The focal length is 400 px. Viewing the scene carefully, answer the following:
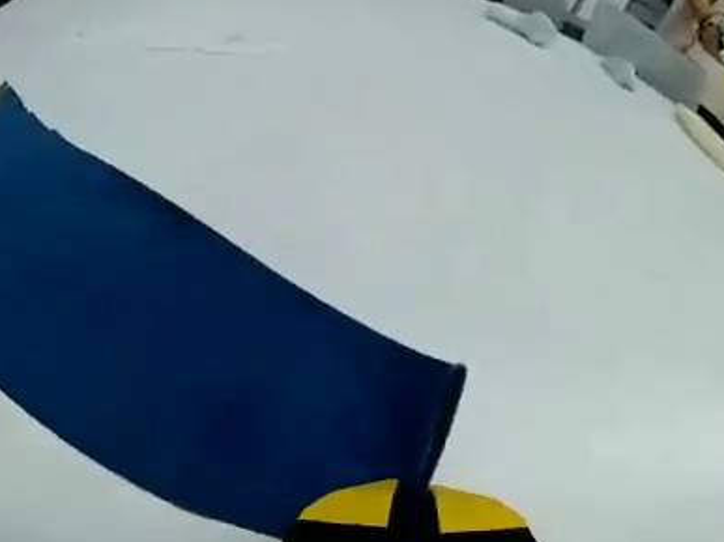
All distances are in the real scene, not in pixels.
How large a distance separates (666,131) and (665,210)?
0.368m

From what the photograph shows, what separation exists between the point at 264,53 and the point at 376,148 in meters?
0.163

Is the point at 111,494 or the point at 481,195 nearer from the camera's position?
the point at 111,494

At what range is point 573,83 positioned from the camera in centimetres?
48.3

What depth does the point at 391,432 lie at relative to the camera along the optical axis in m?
0.127

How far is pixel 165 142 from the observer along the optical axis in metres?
0.216

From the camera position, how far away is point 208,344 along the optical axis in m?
0.144

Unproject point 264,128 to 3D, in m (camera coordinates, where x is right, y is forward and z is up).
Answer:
(-0.064, 0.241, 0.093)

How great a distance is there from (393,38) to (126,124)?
30.2cm

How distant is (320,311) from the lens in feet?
0.537

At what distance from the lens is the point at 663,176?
1.256 feet

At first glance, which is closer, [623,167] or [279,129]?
[279,129]

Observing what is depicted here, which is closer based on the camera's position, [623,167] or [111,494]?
[111,494]

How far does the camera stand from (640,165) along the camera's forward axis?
1.224 feet

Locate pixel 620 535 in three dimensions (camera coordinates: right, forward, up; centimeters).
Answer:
(12.1, 12.7, -12.6)

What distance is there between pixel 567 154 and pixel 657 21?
8.575 ft

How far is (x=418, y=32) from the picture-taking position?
424mm
